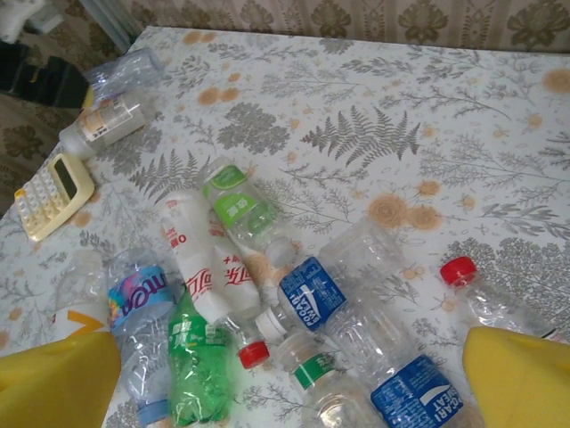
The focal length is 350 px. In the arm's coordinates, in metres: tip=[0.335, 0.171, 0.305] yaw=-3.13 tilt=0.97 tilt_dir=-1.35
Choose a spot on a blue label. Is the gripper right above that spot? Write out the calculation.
Blue label: at (312, 292)
Where the gripper would land: (370, 383)
Offset right in the image ≈ -0.044 m
Offset up in the image ≈ 0.080 m
Image right, in the arm's axes = (cos(yaw), sin(yaw)) = (cos(-3.13), sin(-3.13)) = (-1.000, -0.012)
Image up, in the arm's axes = (-sin(yaw), cos(yaw)) = (0.012, -1.000)
Move = offset right * image right + offset up * image up = -0.044 * (-1.000, -0.012) + 0.080 * (0.012, -1.000) = (0.045, -0.079) m
Goal = tip + move = (0.335, 0.171) + (0.045, -0.079) = (0.380, 0.092) m
Distance to move = sqrt(0.045^2 + (-0.079)^2) = 0.091 m
Lined up (within 0.02 m)? 0.091 >= 0.02, so no
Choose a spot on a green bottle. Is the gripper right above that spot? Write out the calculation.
Green bottle: at (200, 397)
Where the gripper would land: (370, 383)
Offset right in the image ≈ -0.165 m
Offset up in the image ≈ -0.007 m
Image right, in the arm's axes = (cos(yaw), sin(yaw)) = (cos(-3.13), sin(-3.13)) = (-1.000, -0.012)
Image up, in the arm's axes = (-sin(yaw), cos(yaw)) = (0.012, -1.000)
Move = offset right * image right + offset up * image up = -0.165 * (-1.000, -0.012) + (-0.007) * (0.012, -1.000) = (0.165, 0.009) m
Goal = tip + move = (0.335, 0.171) + (0.165, 0.009) = (0.500, 0.180) m
Distance to move = sqrt(0.165^2 + 0.009^2) = 0.165 m
Lined up (within 0.02 m)? 0.165 >= 0.02, so no
